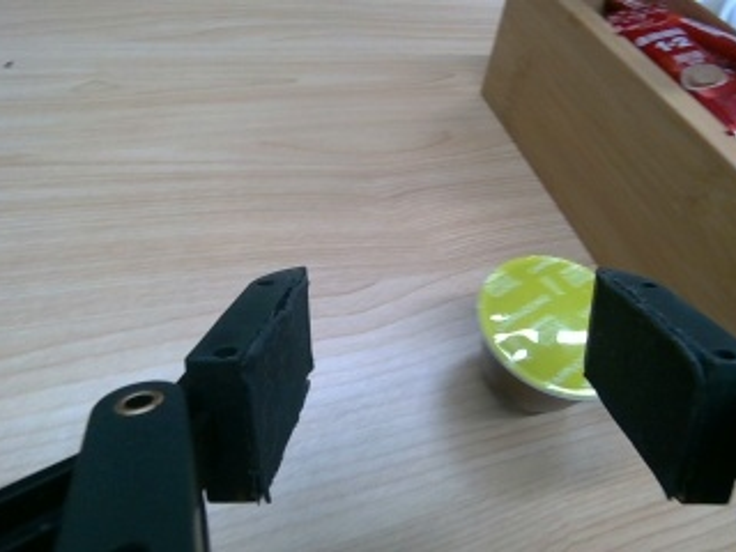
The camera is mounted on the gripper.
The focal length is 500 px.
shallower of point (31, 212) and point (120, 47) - point (31, 212)
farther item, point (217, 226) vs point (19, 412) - point (217, 226)
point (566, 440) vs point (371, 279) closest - point (566, 440)
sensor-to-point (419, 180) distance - 244 millimeters
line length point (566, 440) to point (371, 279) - 94 millimeters
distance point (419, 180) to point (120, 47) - 194 millimeters
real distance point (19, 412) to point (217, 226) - 93 millimeters
